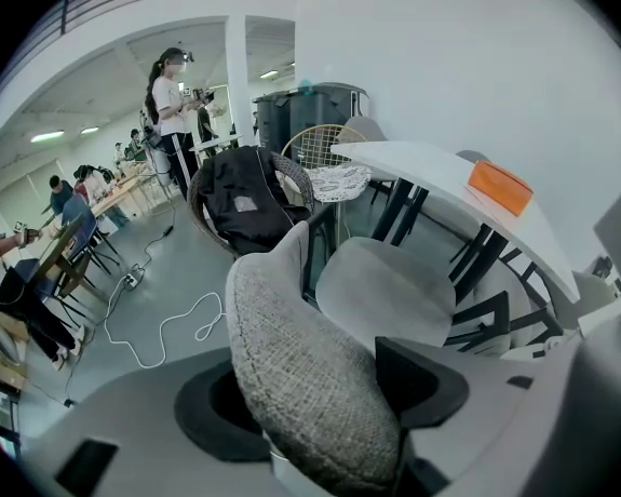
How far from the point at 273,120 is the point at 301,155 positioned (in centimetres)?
73.3

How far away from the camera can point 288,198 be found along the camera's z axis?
900 mm

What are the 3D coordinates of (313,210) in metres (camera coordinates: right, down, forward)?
(0.015, -0.192, 0.801)

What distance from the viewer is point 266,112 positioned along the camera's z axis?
63.74 inches

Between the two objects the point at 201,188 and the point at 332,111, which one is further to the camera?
the point at 332,111

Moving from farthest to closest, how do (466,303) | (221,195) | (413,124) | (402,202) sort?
(413,124) → (466,303) → (221,195) → (402,202)

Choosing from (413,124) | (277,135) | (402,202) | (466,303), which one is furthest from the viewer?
(277,135)

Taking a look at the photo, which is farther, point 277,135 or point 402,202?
point 277,135

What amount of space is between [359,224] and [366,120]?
88.9 centimetres

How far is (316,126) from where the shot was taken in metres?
0.92

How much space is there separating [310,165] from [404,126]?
964mm

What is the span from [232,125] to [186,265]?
221.5cm

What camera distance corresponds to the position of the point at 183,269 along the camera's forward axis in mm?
1083

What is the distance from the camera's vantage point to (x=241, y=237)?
1.903ft

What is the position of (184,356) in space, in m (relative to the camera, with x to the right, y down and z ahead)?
(-0.702, 0.573, 0.663)

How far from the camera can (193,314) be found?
0.84 m

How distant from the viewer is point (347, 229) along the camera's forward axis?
1317 millimetres

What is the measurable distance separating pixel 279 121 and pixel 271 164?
53.42 inches

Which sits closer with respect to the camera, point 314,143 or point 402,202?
point 402,202

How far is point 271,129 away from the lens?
1.72 meters

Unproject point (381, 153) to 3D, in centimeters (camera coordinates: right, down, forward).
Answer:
(19.2, -26.4, 39.0)

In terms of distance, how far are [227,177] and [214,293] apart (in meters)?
0.71

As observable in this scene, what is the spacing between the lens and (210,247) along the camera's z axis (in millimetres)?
1234
